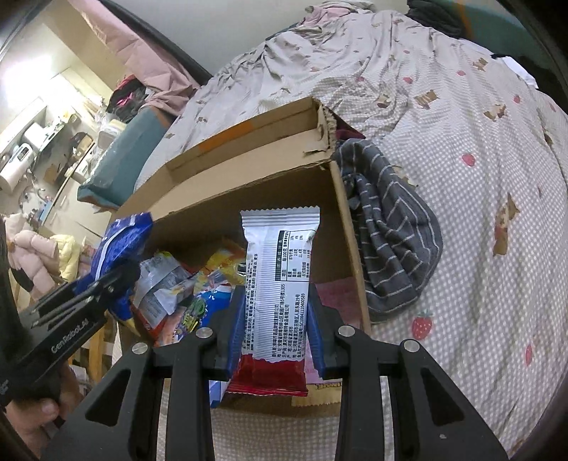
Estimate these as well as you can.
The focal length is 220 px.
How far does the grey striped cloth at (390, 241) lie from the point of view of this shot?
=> It's roughly 19.1 cm from the lens.
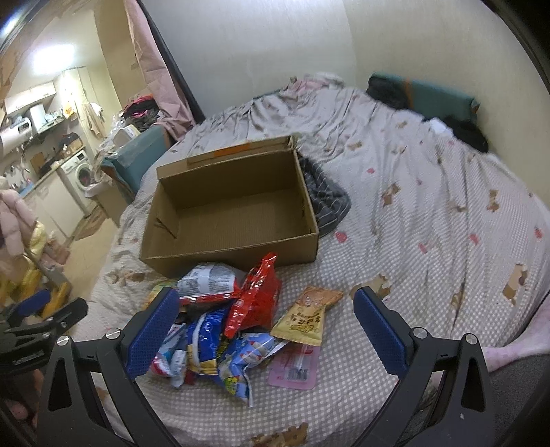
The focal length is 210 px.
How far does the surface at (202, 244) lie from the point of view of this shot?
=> It's roughly 41.6 cm from the lens.
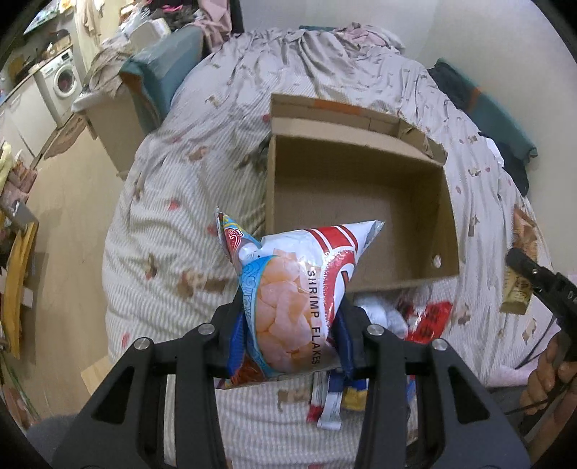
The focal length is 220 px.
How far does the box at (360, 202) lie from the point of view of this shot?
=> It's roughly 36.5 cm from the lens.
